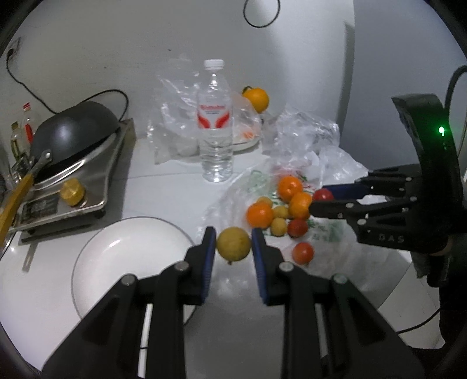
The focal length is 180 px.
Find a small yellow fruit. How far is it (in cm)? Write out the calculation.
Location: (279, 225)
Edge pixels: (278, 217), (278, 236)
Size in the image = 236 - 217 = 19 px
Real size ~ 2.6 cm
Distance = focal length * real size / size in the image = 180 * 2.6 / 19 = 24.6 cm
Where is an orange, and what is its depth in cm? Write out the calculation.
Location: (289, 186)
Edge pixels: (279, 195), (299, 179)
Size in the image = sqrt((299 - 279)**2 + (195 - 179)**2) = 26 px
Real size ~ 4.4 cm
Distance = focal length * real size / size in the image = 180 * 4.4 / 26 = 30.5 cm
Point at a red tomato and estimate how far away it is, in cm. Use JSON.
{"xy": [303, 252], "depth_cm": 20.1}
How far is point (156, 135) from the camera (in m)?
0.36
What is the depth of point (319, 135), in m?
0.31
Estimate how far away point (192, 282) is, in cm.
7.2
